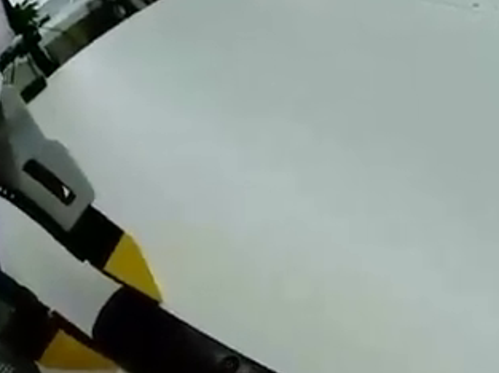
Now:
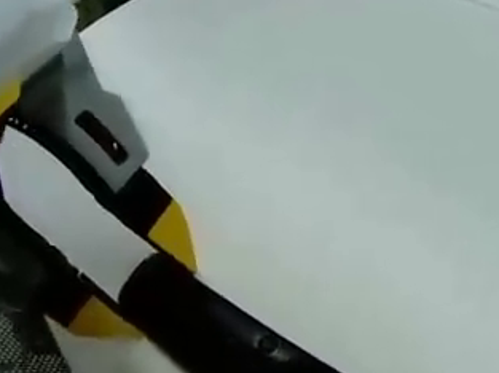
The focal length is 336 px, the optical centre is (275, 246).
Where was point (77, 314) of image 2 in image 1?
[46, 348]
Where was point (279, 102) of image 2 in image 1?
[246, 123]
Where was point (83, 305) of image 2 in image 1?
[52, 339]
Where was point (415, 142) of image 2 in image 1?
[382, 151]
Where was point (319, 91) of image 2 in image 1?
[286, 108]
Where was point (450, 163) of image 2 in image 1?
[420, 169]
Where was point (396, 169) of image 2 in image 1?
[363, 181]
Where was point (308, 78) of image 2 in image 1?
[275, 96]
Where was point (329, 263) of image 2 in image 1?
[294, 283]
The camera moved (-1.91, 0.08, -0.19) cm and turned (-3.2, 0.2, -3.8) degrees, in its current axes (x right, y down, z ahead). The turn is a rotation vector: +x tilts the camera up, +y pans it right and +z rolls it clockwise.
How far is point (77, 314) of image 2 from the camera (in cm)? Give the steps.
In image 1: (46, 348)
Lens distortion: too large to triangulate
Depth by eye ≈ 13.0 cm
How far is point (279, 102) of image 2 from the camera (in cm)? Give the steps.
In image 1: (246, 123)
Lens distortion: too large to triangulate
Depth by eye ≈ 23.9 cm
